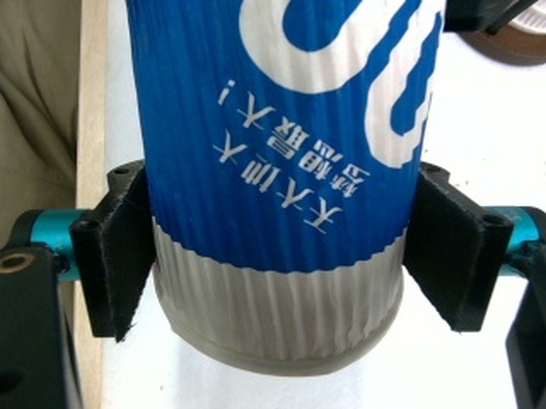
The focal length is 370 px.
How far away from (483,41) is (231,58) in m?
0.237

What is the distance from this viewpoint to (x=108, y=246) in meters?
0.076

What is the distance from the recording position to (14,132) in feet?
0.793

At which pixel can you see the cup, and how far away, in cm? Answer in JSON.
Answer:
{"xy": [275, 171], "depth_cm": 6.7}

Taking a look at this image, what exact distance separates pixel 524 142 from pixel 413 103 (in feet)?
0.704

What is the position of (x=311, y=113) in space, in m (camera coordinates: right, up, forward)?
(0.006, 0.015, 0.063)

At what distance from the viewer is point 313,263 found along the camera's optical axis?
7.6 cm

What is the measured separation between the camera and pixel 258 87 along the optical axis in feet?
0.202

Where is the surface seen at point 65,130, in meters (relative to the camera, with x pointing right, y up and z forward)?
(-0.162, 0.058, 0.276)

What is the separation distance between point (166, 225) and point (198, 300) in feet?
0.060

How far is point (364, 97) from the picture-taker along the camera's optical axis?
0.214 feet

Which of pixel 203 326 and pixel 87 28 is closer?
pixel 203 326

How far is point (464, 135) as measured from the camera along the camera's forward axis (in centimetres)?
23.3

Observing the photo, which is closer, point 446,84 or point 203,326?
point 203,326

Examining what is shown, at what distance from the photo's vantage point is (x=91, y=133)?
187mm

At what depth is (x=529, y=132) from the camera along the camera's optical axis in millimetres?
244

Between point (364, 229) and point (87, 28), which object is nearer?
point (364, 229)

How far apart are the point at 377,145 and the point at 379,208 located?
1.4cm
